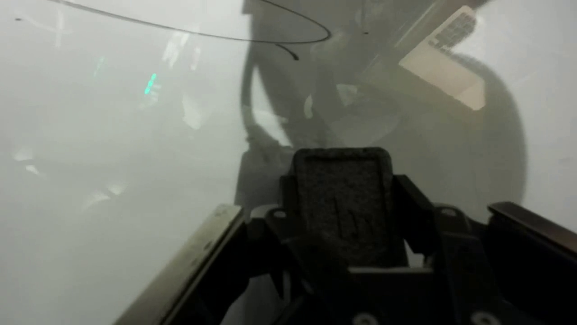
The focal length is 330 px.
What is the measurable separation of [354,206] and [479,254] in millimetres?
64

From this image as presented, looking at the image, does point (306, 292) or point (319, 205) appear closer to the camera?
point (306, 292)

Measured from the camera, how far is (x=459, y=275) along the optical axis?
3.38 inches

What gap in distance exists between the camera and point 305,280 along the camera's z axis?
0.086 meters

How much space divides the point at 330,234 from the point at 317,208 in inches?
0.51

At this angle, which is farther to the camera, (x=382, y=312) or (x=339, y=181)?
(x=339, y=181)

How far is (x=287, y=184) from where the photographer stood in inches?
5.88

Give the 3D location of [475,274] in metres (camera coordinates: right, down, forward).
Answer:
(0.049, 0.029, 0.086)

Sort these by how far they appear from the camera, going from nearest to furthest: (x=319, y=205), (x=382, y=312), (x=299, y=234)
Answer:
(x=382, y=312), (x=299, y=234), (x=319, y=205)

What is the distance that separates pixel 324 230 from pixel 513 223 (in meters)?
0.073

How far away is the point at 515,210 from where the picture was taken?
12.2cm

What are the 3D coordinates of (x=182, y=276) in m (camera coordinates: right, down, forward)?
(-0.029, 0.031, 0.090)

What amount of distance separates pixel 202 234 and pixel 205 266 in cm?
1.7

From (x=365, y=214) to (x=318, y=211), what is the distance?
0.071 feet

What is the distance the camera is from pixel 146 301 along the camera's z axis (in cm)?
8.2

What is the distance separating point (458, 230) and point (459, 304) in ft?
0.152

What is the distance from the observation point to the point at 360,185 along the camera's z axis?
0.512ft

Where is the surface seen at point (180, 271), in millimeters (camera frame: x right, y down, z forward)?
(-30, 30, 92)

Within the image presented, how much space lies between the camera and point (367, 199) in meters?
0.154

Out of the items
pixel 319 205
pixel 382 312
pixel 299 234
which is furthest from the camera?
pixel 319 205

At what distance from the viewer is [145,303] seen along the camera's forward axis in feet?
0.267

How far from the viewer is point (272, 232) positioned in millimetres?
112

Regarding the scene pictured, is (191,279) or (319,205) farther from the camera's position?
(319,205)
